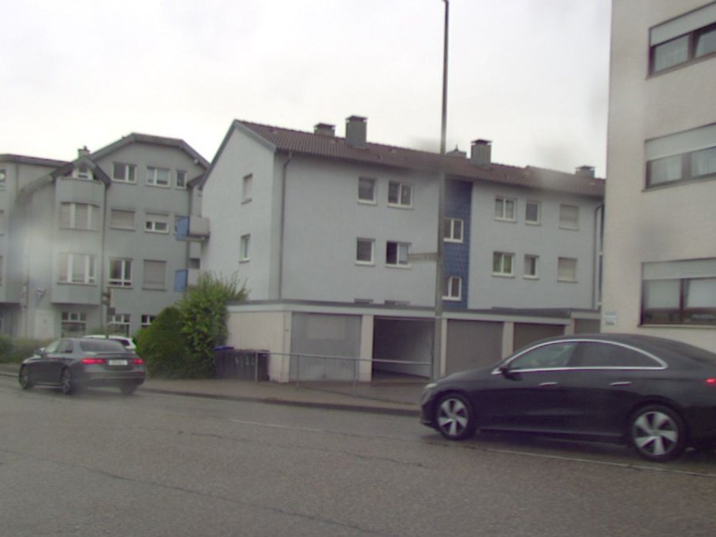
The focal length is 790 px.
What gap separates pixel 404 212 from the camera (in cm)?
3540

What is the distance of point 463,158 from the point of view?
43.8 meters

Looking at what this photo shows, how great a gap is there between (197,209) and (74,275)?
8.30 meters

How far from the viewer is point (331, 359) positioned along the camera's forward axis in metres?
19.2

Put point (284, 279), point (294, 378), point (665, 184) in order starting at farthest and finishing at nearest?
1. point (284, 279)
2. point (294, 378)
3. point (665, 184)

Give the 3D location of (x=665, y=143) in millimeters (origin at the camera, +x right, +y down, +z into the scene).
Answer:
(7461, -2957, 19295)

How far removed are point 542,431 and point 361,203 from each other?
2530 centimetres

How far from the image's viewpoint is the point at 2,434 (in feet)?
38.8

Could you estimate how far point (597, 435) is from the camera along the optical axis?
30.1 feet

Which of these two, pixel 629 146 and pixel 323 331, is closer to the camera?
pixel 629 146

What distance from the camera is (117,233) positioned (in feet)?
153

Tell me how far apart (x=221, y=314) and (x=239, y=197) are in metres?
9.60

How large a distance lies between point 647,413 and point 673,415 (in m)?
0.29

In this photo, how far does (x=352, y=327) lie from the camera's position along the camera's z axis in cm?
2410

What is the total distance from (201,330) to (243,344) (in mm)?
2038

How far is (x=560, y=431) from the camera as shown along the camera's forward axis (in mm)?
9518

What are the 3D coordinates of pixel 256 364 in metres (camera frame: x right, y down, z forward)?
(-2.94, 2.72, 22.70)

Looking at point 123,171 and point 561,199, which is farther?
point 123,171

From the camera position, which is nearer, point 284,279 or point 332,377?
point 332,377

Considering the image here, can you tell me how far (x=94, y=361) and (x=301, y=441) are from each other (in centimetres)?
979

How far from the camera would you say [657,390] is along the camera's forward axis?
8698 millimetres

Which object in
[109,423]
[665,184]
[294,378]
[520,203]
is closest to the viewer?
[109,423]

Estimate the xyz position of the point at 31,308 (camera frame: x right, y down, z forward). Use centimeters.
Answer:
(-1840, 224, 4436)
